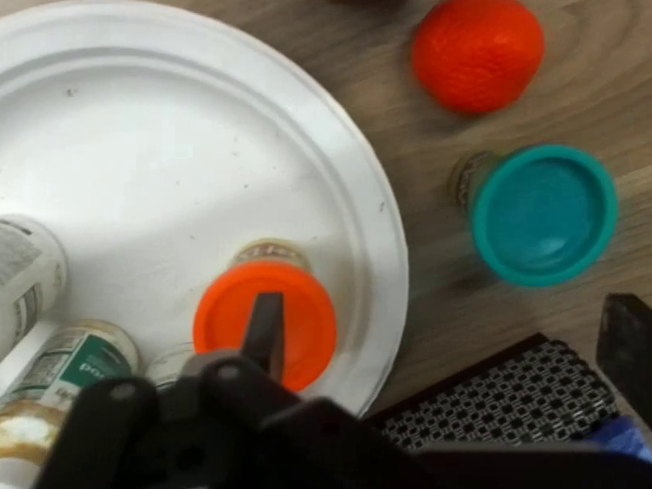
Q: What depth would a depth sensor at the camera report for the white plate at column 137, row 148 (cm)? Number only.
A: 23.8
Q: What's the z-distance of the red-orange fruit at column 478, row 50 from the camera (cm)? Number only.
A: 19.3
Q: Camera distance of the orange-lidded tub at column 307, row 324 (cm)? Number only.
A: 20.9
Q: Check whether the distance from the camera to the teal-lidded tub at column 545, row 215 is below 30 cm. Answer yes or no.
A: Yes
Q: How do the point at column 221, row 457 and the point at column 358, row 338 compare, which is closer to the camera?
A: point at column 221, row 457
Q: Based on this photo, what's the distance between the teal-lidded tub at column 545, row 215 and the orange-lidded tub at column 307, row 324 (cm)? Number only.
A: 9.4
